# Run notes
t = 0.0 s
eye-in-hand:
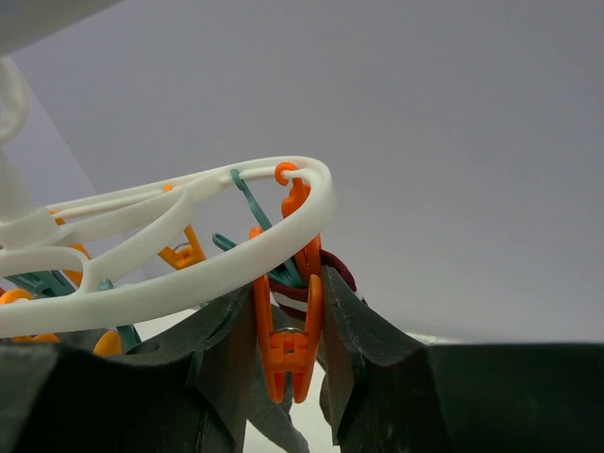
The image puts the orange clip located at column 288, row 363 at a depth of five inches.
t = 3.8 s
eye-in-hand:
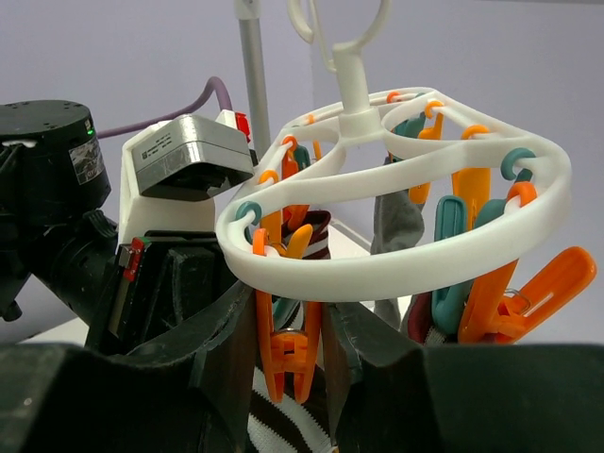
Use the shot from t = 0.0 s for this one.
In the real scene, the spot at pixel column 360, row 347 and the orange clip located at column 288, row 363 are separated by three inches, point to point.
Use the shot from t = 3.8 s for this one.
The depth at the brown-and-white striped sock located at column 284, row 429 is seven inches.
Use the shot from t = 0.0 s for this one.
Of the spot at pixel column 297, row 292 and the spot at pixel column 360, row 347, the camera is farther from the spot at pixel column 297, row 292.
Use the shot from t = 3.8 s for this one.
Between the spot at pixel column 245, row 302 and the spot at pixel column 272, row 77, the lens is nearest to the spot at pixel column 245, row 302.
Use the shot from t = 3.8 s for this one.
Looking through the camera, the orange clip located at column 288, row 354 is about five inches away.
